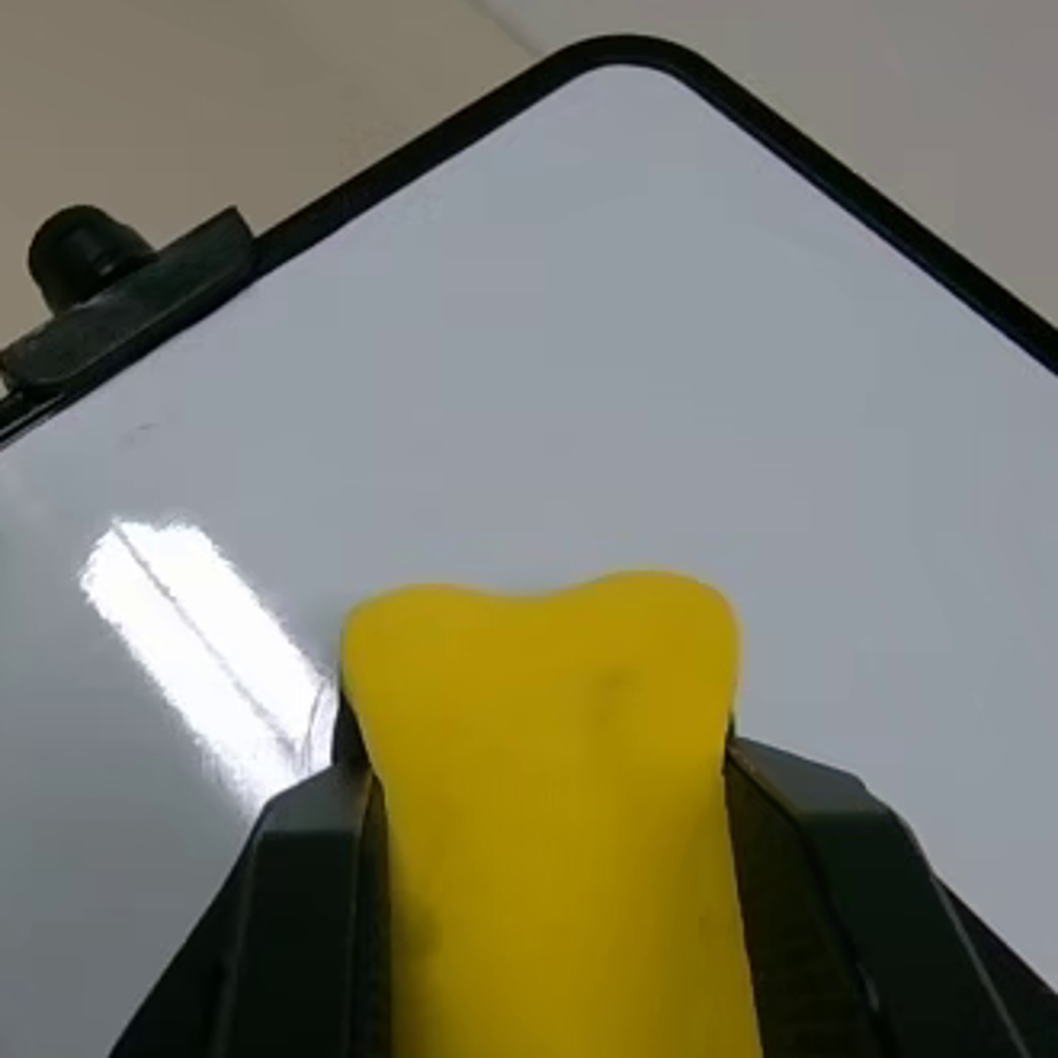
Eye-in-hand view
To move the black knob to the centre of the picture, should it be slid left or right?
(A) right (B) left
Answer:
A
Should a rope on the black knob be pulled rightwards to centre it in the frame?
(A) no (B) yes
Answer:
B
